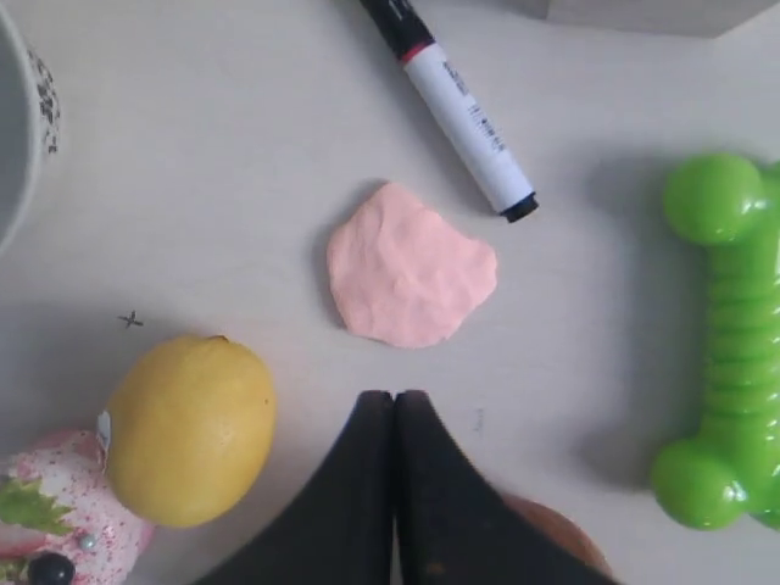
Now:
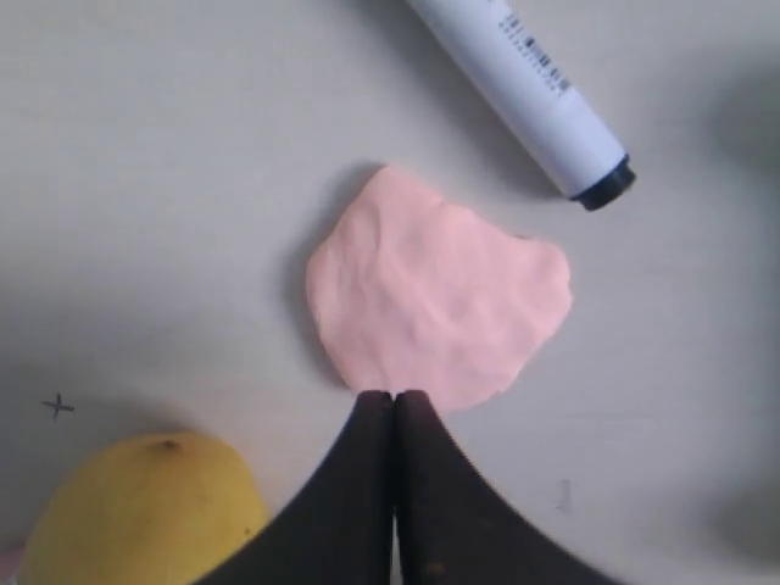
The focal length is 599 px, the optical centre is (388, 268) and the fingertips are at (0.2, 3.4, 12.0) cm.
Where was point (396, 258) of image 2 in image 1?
[390, 239]
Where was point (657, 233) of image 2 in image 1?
[551, 245]
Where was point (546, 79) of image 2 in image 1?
[491, 143]
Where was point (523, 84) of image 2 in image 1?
[477, 143]
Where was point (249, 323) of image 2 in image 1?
[282, 274]
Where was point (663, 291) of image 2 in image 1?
[553, 283]
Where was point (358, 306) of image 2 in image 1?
[361, 267]
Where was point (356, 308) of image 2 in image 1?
[359, 268]
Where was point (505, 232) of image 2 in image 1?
[459, 231]
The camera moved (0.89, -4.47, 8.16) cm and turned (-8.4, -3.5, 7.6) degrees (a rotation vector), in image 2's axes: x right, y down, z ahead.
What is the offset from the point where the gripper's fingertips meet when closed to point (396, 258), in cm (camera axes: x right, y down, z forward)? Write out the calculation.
In image 1: (390, 239)
Lens distortion: small
Corrected for the turn = (390, 239) rotated by (8.4, 3.5, -7.6) degrees = (417, 147)
Parallax in y = 147 - 258 = -111 px
Pixels from centre = 147 - 268 = -121 px
Depth = (focal length · move down - pixels from centre · move ahead) / parallax = (599 · (-4.47) - (-121) · 8.16) / (-111) = (-2677.53 - (-987.36)) / (-111) = -1690.17 / (-111) = 15.2 cm
Right of the camera = (x - centre x) · depth / focal length = (396 - 388) · 15.2 / 599 = 0.2 cm
Down from the camera = (y - centre y) · depth / focal length = (258 - 268) · 15.2 / 599 = -0.3 cm
From the fingertips = (right, down, depth) - fingertips = (0.2, -0.3, 15.2) - (0.2, 3.4, 12.0) = (0.0, -3.7, 3.2) cm
If I closed now, would that point be between the fingertips? no
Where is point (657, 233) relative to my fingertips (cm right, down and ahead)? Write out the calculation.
In image 1: (551, 245)
Lens distortion: small
Corrected for the turn = (551, 245) rotated by (8.4, 3.5, -7.6) degrees = (584, 130)
Parallax in y = 130 - 233 = -103 px
Pixels from centre = 130 - 268 = -138 px
Depth = (focal length · move down - pixels from centre · move ahead) / parallax = (599 · (-4.47) - (-138) · 8.16) / (-103) = (-2677.53 - (-1126.08)) / (-103) = -1551.45 / (-103) = 15.1 cm
Right of the camera = (x - centre x) · depth / focal length = (657 - 388) · 15.1 / 599 = 6.8 cm
Down from the camera = (y - centre y) · depth / focal length = (233 - 268) · 15.1 / 599 = -0.9 cm
From the fingertips = (right, down, depth) - fingertips = (6.8, -0.9, 15.1) - (0.2, 3.4, 12.0) = (6.6, -4.3, 3.1) cm
If I closed now, would that point be between the fingertips? no
